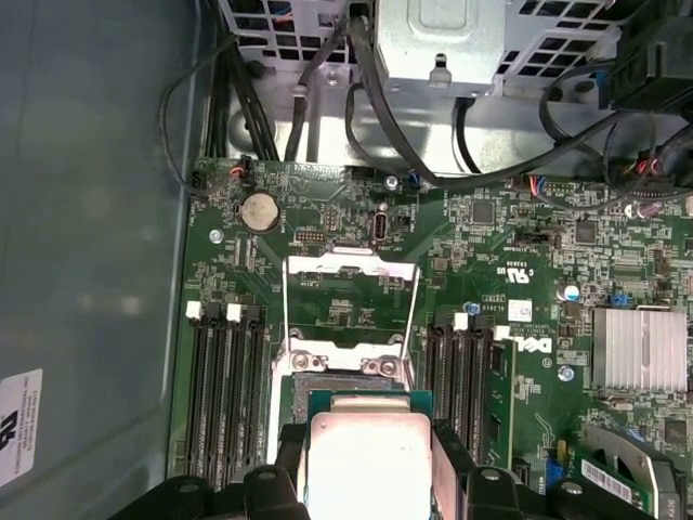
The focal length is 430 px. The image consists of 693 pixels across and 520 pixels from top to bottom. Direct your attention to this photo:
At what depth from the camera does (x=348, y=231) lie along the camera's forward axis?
0.24 m

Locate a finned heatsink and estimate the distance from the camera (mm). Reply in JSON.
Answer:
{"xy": [638, 350], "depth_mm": 223}

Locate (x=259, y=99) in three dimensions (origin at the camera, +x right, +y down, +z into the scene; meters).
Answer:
(-0.052, -0.101, 0.260)

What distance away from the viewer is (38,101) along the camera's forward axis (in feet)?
0.39

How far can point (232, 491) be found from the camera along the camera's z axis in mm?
106

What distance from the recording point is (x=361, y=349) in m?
0.23

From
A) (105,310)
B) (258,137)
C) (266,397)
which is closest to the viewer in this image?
(105,310)

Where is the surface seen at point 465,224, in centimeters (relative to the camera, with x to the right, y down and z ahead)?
(6.7, -2.2, 23.8)

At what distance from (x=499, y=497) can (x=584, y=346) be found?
0.551 feet

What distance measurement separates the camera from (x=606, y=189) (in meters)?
0.24

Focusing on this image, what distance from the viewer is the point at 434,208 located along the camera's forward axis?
23.9 cm

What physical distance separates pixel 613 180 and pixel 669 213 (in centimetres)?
4.0

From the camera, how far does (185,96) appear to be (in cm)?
22.6

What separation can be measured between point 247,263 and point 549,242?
0.17 metres

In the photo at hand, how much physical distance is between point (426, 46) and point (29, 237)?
14.6 cm

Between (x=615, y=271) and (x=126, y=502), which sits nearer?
(x=126, y=502)

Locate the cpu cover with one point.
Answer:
[336, 263]

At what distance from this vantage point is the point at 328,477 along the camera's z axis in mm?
145
